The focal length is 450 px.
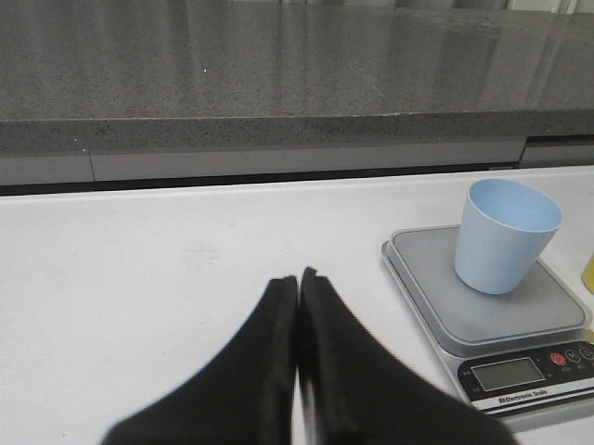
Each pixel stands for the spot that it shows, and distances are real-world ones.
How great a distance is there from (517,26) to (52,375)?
43.26 inches

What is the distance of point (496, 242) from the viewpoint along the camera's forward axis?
368 mm

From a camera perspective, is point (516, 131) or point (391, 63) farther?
point (391, 63)

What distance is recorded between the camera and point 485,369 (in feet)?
1.195

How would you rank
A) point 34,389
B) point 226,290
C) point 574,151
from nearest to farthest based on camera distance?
point 34,389 → point 226,290 → point 574,151

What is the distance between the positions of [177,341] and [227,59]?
0.458 meters

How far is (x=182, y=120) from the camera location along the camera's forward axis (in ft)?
1.711

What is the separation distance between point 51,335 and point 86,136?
224 millimetres

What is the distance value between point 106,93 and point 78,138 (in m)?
0.081

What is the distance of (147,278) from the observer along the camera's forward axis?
1.464 ft

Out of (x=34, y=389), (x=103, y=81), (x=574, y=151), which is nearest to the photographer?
(x=34, y=389)

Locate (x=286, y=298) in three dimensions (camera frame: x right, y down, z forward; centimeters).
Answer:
(-0.3, 2.3, 10.9)

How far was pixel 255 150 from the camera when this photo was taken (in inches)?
22.81

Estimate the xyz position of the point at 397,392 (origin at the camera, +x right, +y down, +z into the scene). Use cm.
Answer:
(1.5, 2.8, 6.7)

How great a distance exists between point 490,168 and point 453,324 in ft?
1.226

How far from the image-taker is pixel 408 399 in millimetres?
66

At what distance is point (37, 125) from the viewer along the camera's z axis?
493mm

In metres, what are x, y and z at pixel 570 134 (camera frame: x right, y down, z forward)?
(0.386, -0.095, 0.650)

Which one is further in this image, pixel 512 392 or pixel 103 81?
pixel 103 81

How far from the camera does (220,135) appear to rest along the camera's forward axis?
54.1cm

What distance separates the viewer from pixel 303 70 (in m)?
0.682

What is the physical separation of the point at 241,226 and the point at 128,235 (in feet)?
0.402
